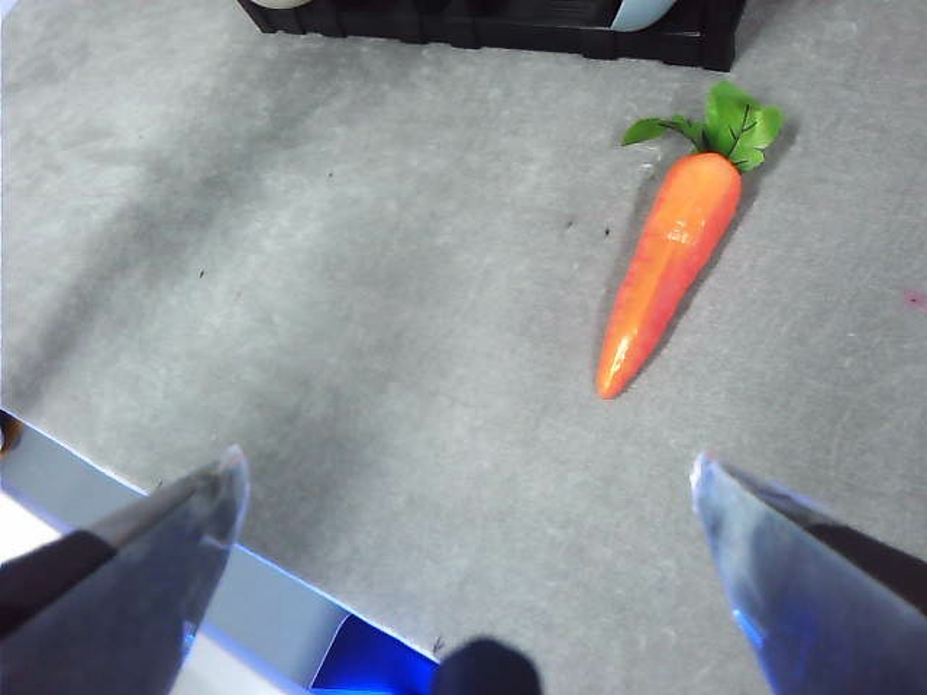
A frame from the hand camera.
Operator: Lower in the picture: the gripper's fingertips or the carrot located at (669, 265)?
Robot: The gripper's fingertips are lower in the picture.
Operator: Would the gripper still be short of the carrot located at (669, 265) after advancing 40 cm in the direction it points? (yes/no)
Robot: no
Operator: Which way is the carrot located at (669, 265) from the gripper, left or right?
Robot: Right, as far as I can tell.
